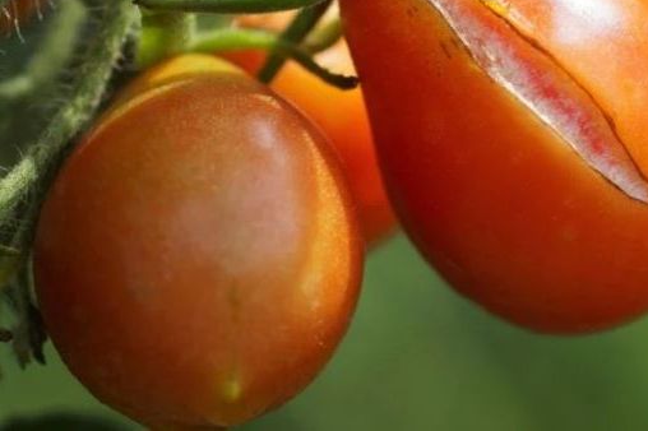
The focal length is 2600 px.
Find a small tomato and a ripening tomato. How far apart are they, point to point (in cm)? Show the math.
Small tomato: at (198, 250), depth ≈ 24.9 cm
Ripening tomato: at (544, 119), depth ≈ 26.6 cm
Offset across the image ≈ 3.6 cm
Depth offset = 26.6 - 24.9 = 1.7 cm
Distance = √(offset across the image² + depth offset²) = √(3.6² + 1.7²) = 4.0 cm
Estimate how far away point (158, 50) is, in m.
0.277
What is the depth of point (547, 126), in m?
0.266
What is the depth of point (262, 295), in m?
0.250
